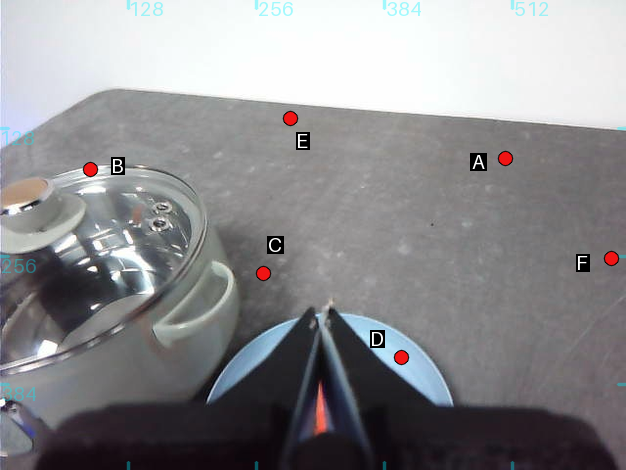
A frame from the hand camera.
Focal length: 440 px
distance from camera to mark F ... 47.1 cm
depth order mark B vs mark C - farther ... Mark C
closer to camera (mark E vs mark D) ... Mark D
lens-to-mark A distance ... 63.3 cm
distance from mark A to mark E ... 37.2 cm
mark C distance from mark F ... 37.8 cm
